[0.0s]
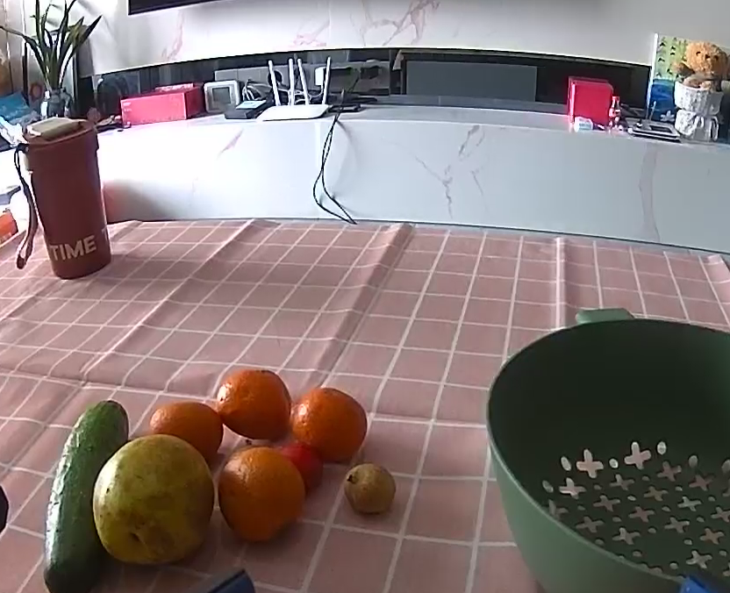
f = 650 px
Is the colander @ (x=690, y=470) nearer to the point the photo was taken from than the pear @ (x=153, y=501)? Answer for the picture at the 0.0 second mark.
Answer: nope
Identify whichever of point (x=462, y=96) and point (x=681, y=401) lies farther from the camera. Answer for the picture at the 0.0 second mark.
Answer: Point (x=462, y=96) is more distant.
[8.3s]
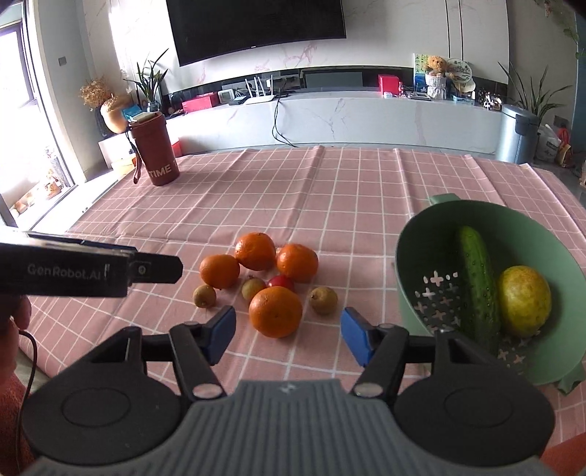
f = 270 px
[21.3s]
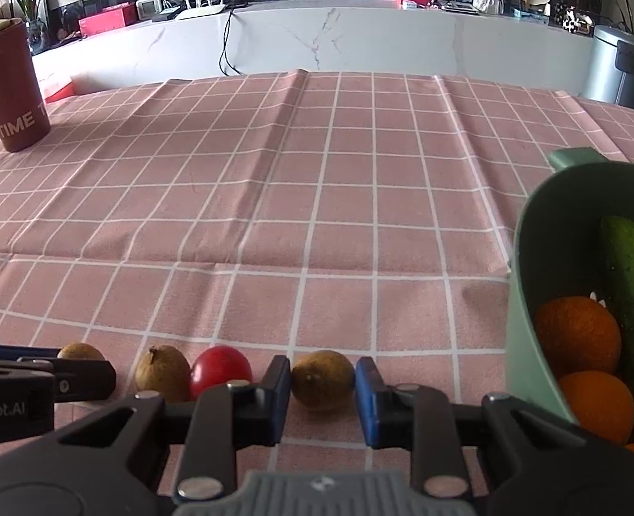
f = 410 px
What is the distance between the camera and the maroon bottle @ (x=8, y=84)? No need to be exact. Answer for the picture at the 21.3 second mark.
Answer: Its depth is about 36 cm.
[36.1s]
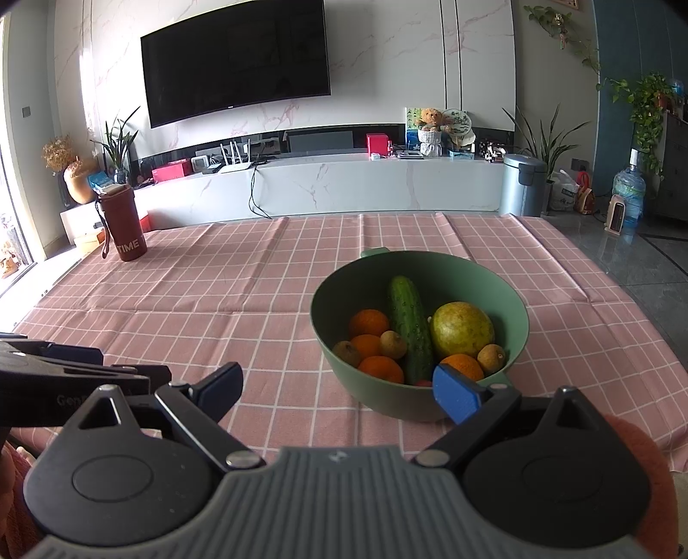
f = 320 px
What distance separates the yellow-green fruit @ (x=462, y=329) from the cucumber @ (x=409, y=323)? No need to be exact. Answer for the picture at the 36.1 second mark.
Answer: Estimated: 5 cm.
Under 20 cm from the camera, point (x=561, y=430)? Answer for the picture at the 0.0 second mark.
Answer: nope
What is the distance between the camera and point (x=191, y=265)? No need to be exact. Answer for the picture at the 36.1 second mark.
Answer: Roughly 55 cm from the viewpoint.
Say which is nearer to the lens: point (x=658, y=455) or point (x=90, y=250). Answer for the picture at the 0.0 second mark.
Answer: It's point (x=658, y=455).
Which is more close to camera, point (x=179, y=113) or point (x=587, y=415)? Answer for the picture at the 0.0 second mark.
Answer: Point (x=587, y=415) is closer to the camera.
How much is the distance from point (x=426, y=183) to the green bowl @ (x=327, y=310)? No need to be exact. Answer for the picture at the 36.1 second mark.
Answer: Roughly 166 cm in a straight line.
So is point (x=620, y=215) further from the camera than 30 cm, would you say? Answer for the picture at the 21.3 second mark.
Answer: nope
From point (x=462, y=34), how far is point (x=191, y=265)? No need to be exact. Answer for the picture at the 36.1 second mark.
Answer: Roughly 204 cm.
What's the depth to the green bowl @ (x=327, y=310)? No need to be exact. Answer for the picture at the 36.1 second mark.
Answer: Close to 31 cm.
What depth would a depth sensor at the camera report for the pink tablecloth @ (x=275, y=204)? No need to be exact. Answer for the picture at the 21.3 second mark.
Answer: Around 28 cm.
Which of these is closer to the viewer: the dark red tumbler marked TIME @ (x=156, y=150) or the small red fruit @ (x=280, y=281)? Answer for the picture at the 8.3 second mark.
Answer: The nearer one is the small red fruit.
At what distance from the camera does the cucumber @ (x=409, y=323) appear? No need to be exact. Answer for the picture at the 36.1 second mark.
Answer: Roughly 31 cm.
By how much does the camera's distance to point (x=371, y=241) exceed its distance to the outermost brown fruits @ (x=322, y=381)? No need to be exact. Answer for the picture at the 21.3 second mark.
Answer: 11 cm.
